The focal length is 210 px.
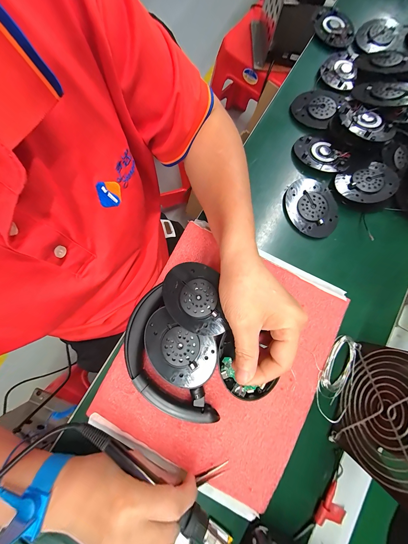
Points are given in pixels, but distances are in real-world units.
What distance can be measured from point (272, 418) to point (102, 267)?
272 millimetres

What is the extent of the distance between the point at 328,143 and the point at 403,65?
0.157 meters

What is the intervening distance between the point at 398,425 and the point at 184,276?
0.240m

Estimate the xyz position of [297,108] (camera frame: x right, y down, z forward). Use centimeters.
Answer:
(14.0, -24.4, 30.8)

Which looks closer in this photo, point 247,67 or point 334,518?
point 334,518

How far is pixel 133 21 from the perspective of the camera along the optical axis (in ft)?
0.524

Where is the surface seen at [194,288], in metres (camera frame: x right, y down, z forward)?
(-0.010, 0.018, 0.227)

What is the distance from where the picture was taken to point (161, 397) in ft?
0.730

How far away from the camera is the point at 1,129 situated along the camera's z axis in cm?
11.7

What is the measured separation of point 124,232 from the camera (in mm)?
255

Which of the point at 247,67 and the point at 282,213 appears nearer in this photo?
the point at 282,213

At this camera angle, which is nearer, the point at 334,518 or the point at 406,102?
the point at 334,518

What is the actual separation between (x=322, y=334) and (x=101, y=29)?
34.8 centimetres

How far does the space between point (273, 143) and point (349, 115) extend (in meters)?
0.104

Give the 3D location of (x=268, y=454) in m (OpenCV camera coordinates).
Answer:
(0.073, 0.207, 0.234)

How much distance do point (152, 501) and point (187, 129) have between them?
14.24 inches

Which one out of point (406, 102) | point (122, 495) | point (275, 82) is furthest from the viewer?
point (275, 82)

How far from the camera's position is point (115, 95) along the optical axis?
173mm

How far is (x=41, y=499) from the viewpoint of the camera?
0.599 ft

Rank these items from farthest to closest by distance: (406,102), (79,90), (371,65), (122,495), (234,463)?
(371,65) > (406,102) > (234,463) > (122,495) > (79,90)

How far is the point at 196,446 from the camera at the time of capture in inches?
9.18

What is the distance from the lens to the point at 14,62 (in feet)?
0.367

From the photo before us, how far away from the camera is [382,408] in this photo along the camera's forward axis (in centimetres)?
20.1
